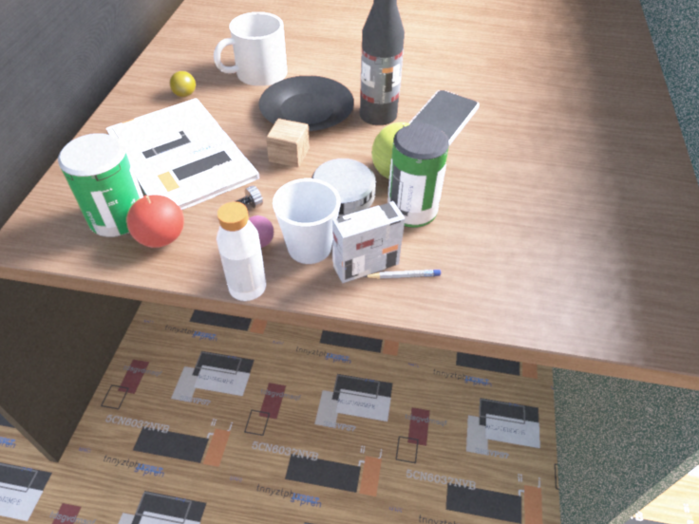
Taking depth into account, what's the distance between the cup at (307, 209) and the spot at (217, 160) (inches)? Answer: 7.3in.
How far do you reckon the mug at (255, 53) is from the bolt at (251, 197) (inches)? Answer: 11.4in.
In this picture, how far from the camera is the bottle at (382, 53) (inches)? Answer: 30.9in.
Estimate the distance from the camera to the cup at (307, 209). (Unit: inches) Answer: 27.7in.
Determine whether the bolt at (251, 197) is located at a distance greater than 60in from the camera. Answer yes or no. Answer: No.
